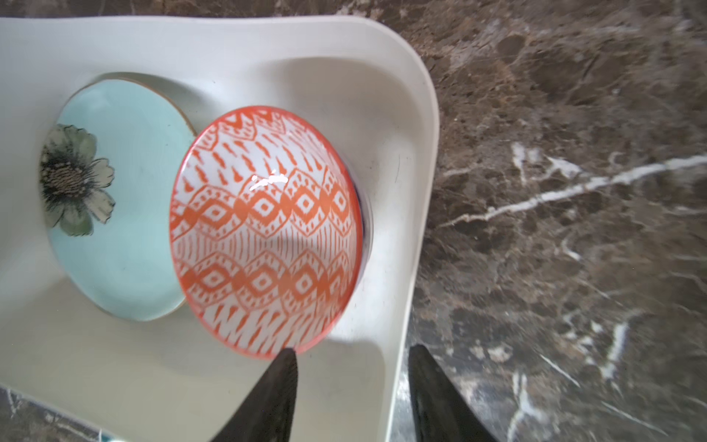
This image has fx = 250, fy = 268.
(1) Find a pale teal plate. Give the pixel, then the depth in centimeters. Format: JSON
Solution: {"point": [122, 249], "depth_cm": 24.1}
